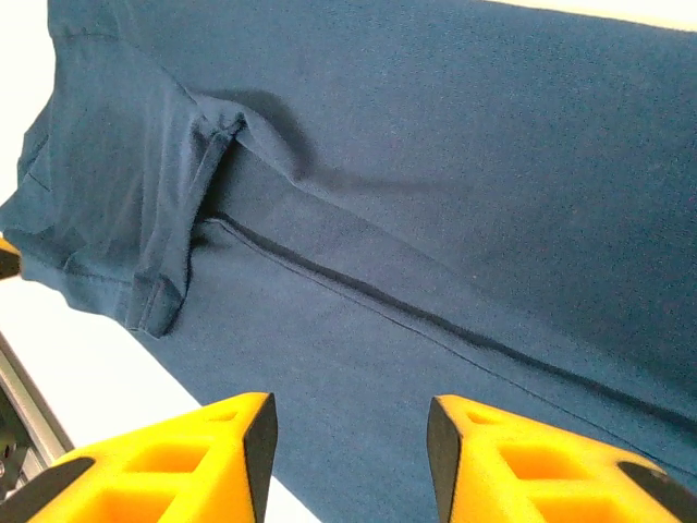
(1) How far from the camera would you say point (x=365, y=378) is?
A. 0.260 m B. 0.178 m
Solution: B. 0.178 m
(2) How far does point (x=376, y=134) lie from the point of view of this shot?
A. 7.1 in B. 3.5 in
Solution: A. 7.1 in
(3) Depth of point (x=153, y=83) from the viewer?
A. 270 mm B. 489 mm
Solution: A. 270 mm
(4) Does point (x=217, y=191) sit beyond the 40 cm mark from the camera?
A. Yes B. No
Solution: B. No
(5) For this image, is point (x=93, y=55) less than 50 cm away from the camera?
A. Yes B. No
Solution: A. Yes
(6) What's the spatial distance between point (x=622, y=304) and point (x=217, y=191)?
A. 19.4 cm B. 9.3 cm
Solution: A. 19.4 cm
